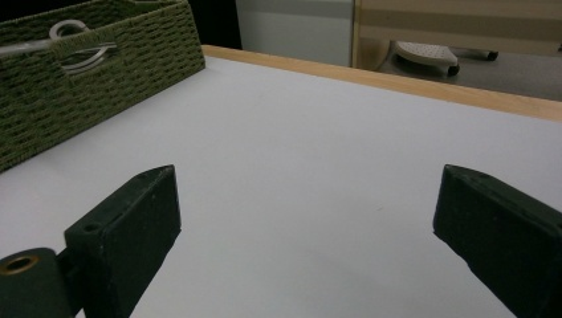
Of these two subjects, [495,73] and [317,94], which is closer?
[317,94]

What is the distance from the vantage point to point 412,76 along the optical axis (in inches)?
67.90

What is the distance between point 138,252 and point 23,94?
41.3 centimetres

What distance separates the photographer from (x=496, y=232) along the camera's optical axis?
0.07 m

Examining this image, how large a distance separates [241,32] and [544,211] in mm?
1867

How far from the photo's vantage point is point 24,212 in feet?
0.98

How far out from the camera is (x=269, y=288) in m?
0.21

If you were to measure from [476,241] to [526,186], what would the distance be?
0.25 meters

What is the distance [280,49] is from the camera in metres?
1.67

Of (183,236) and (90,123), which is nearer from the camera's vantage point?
(183,236)

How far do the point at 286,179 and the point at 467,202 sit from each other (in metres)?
0.22

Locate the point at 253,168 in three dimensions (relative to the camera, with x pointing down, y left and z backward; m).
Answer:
(0.011, 0.029, -0.317)

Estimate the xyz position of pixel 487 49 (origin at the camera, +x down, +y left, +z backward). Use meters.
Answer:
(-0.449, -0.850, -1.176)

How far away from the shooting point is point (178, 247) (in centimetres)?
24.8

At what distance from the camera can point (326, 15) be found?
4.684 ft

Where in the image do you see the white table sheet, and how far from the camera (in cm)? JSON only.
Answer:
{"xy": [298, 139], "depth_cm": 34.9}

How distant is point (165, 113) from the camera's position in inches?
17.17

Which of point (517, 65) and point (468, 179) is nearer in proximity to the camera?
point (468, 179)
